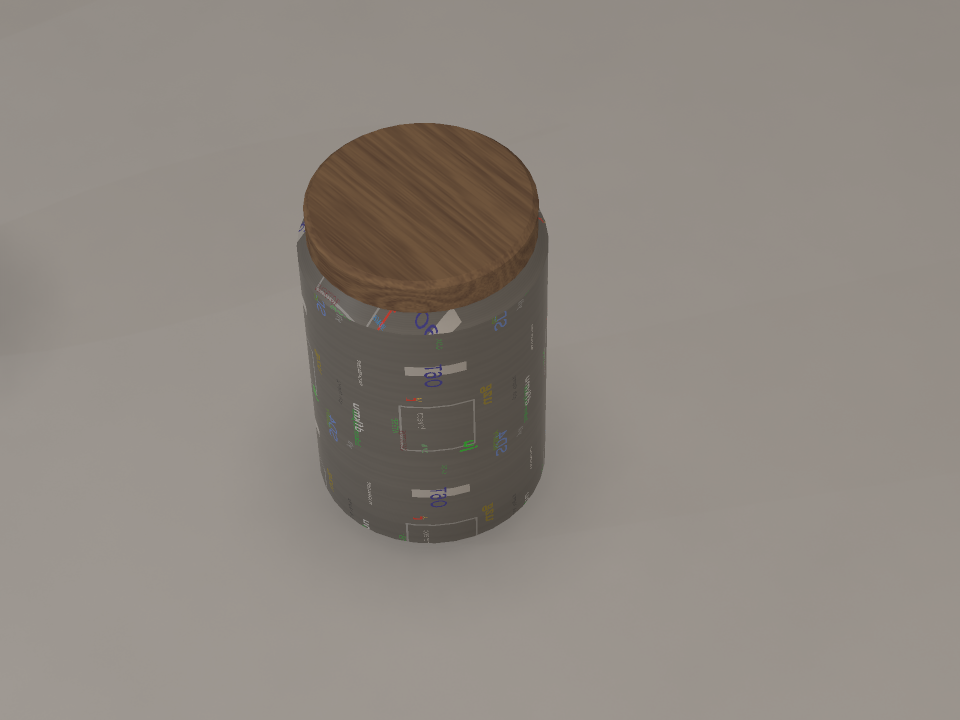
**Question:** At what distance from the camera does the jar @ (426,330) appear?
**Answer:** About 719 millimetres from the camera.

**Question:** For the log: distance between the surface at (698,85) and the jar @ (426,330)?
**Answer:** Around 303 millimetres.

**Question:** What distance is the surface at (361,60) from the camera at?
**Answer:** Looks like 990 millimetres.

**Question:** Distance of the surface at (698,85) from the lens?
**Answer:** About 976 millimetres from the camera.

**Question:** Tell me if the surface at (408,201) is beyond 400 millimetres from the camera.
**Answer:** yes

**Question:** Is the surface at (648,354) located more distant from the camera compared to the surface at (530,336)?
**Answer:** yes

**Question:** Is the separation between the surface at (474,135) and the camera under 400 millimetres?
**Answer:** no

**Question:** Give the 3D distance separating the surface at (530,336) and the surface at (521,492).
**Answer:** That's roughly 81 millimetres.

